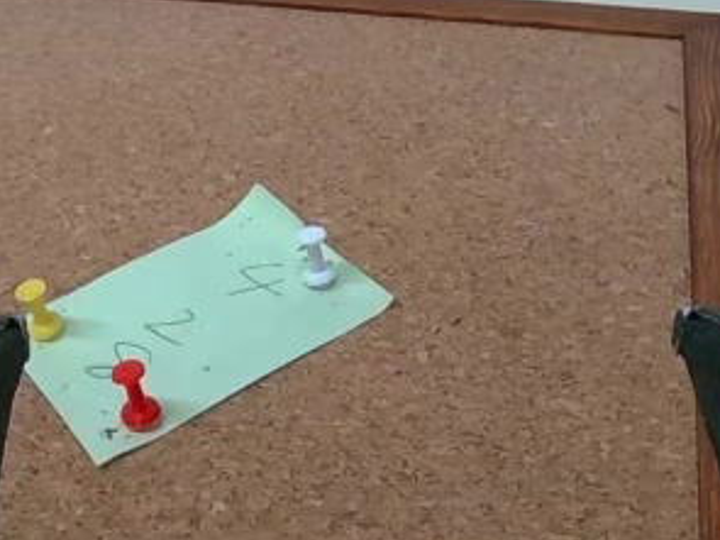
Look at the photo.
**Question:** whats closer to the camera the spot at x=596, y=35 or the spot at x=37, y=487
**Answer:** spot at x=37, y=487

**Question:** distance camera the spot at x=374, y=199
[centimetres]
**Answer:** 24.4

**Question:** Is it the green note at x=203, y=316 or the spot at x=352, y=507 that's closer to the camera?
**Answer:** spot at x=352, y=507

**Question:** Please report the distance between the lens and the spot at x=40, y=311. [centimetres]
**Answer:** 19.9

